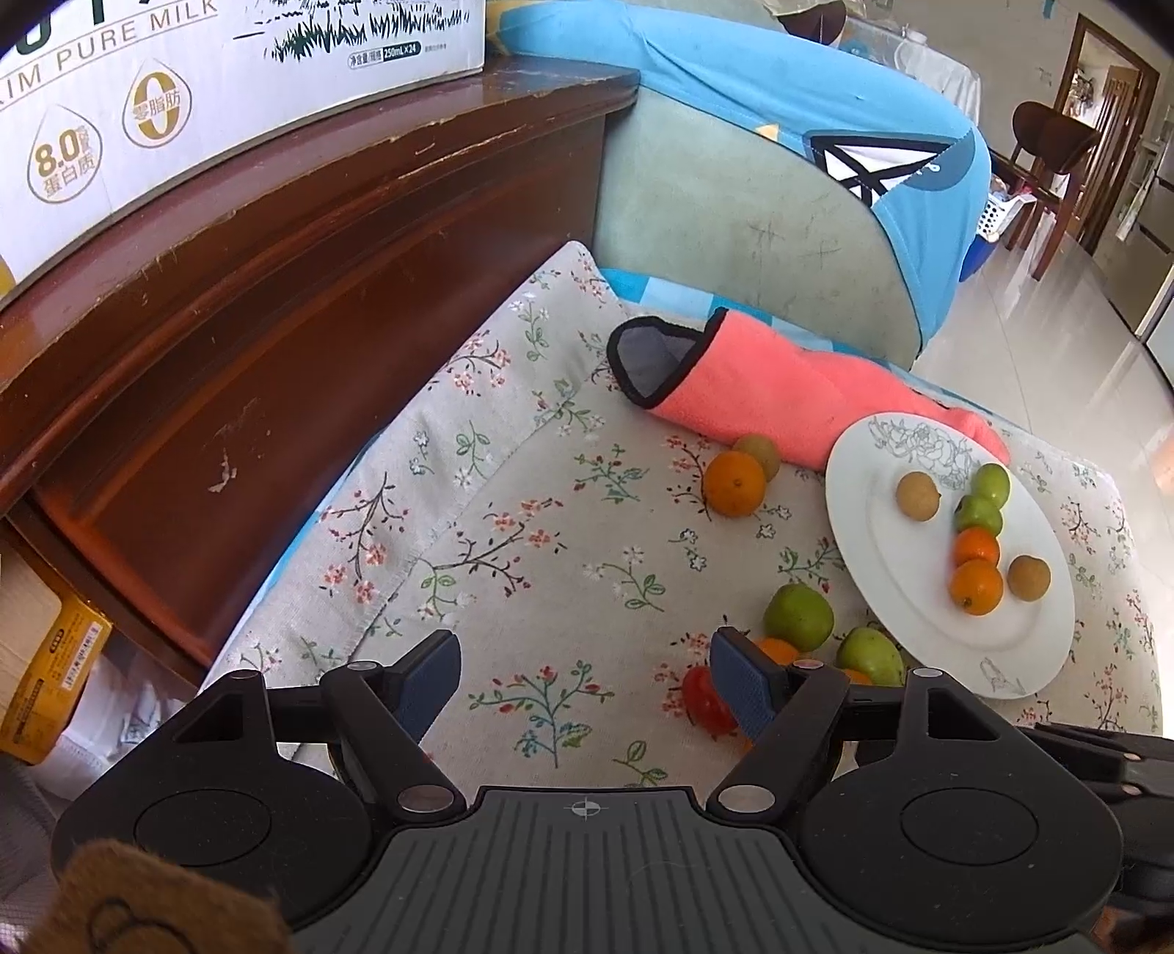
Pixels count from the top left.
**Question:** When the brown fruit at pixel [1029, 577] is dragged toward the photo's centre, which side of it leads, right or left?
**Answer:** Left.

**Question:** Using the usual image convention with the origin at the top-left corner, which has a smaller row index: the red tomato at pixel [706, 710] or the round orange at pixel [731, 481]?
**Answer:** The round orange.

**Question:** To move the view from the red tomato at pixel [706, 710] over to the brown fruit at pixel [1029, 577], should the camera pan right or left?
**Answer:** Right.

